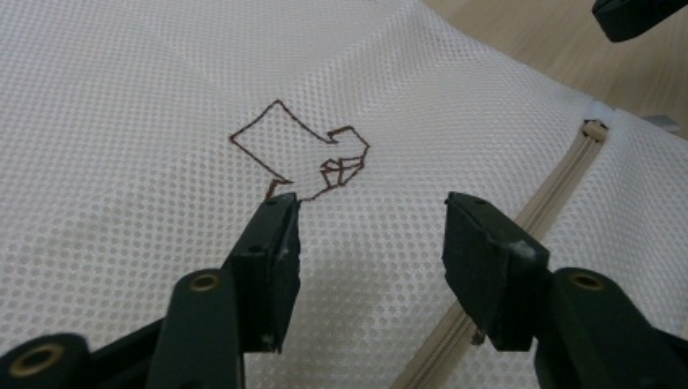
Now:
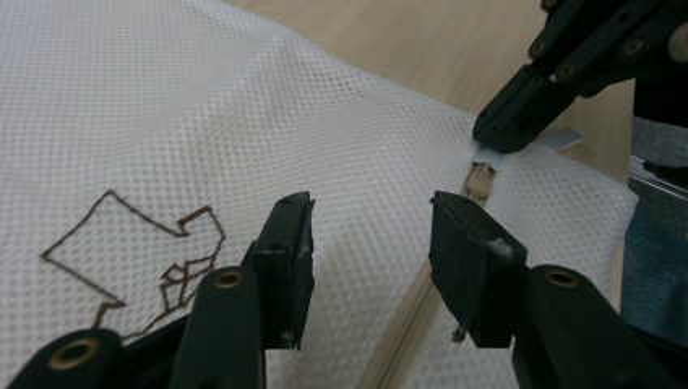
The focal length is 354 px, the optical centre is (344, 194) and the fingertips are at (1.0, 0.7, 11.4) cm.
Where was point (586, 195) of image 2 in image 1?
out of view
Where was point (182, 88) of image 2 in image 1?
[329, 34]
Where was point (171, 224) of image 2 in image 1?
[322, 134]
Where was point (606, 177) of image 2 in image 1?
out of view
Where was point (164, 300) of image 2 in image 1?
[326, 180]
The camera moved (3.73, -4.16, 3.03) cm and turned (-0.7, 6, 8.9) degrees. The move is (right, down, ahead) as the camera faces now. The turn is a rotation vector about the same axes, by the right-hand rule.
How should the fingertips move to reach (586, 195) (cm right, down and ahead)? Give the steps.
Same point in image 1: out of view, so can't triangulate
Depth by eye: about 16.6 cm
Right of the camera: about 11.5 cm
Down from the camera: about 0.0 cm
From the fingertips = (right, down, depth) - fingertips = (11.5, 0.0, 16.6) - (1.0, 0.7, 11.4) = (10.5, -0.7, 5.2) cm
Between the fingers? no
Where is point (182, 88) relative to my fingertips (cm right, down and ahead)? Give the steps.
Same point in image 1: (329, 34)
Lens distortion: small
Corrected for the turn = (329, 34) rotated by (0.7, -6, -8.9) degrees = (266, 34)
Disparity in x = 266 - 182 = 84 px
Pixels from centre = 266 - 344 = -78 px
Depth = (focal length * move right - pixels from centre * move ahead) / disparity = (354 * 3.73 - (-78) * 3.03) / 84 = (1320.42 - (-236.34)) / 84 = 1556.76 / 84 = 18.5 cm
Right of the camera: about -8.6 cm
Down from the camera: about -5.7 cm
From the fingertips = (right, down, depth) - fingertips = (-8.6, -5.7, 18.5) - (1.0, 0.7, 11.4) = (-9.6, -6.4, 7.1) cm
Between the fingers? no
